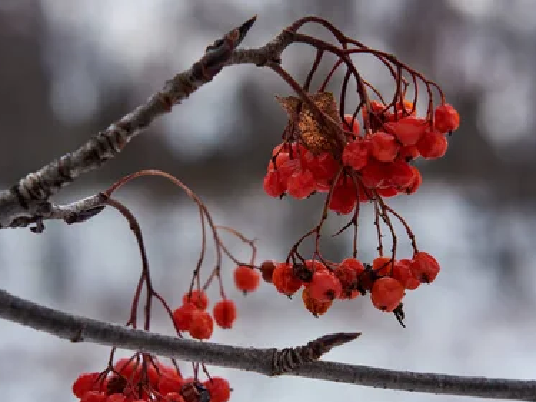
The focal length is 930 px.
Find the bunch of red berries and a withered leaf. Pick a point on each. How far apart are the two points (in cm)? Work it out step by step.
Bunch of red berries: at (365, 158), depth ≈ 26.4 cm
Withered leaf: at (315, 122), depth ≈ 27.7 cm
Difference across the image ≈ 1.8 cm
Depth difference = 27.7 - 26.4 = 1.3 cm
Total distance = √(difference across the image² + depth difference²) = √(1.8² + 1.3²) = 2.2 cm
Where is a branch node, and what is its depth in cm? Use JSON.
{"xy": [308, 352], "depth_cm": 25.6}
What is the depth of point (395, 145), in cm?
26.6
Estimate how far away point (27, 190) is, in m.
0.245
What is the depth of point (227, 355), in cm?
25.4
